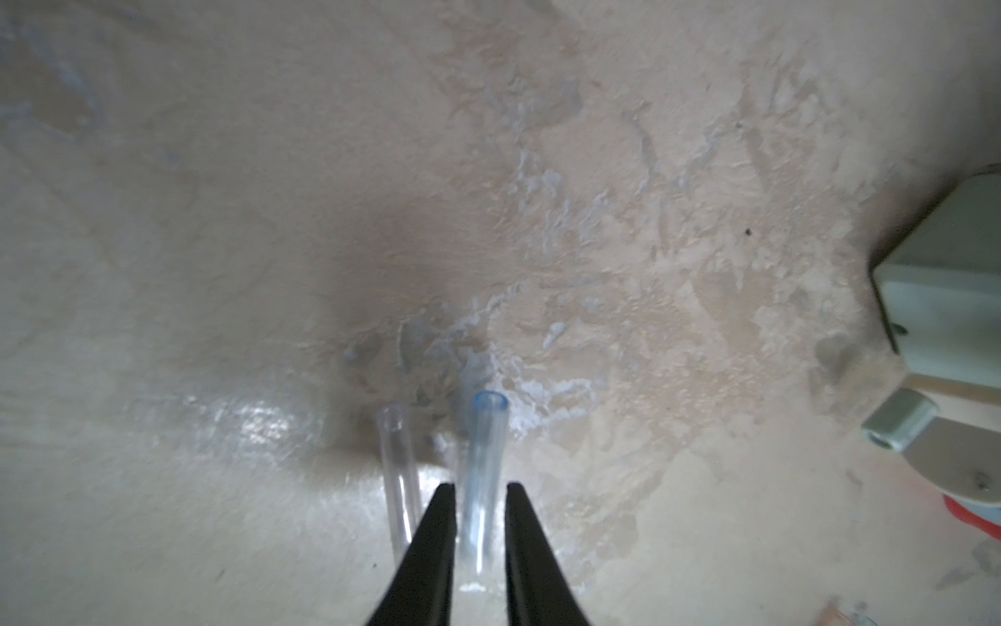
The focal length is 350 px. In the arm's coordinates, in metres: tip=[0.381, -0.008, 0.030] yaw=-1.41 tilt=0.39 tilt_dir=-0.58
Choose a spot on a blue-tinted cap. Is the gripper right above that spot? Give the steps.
Blue-tinted cap: pixel (485, 449)
Spot straight below the gripper: (474, 474)
Gap right in the image: about 0.004 m
Gap up in the image: about 0.006 m
Image right, in the arm's axes = (cos(yaw), sin(yaw)) = (cos(-1.41), sin(-1.41)) = (0.160, -0.987)
Image up, in the arm's axes = (-sin(yaw), cos(yaw)) = (0.987, 0.160)
Move = gap right * image right + gap up * image up = 0.004 * (0.160, -0.987) + 0.006 * (0.987, 0.160) = (0.007, -0.003) m
Target = tip + move = (0.381, -0.008) + (0.007, -0.003) = (0.388, -0.011) m
Length of the move = sqrt(0.007^2 + (-0.003)^2) = 0.008 m
Lined up (within 0.02 m)? 0.008 < 0.02, so yes
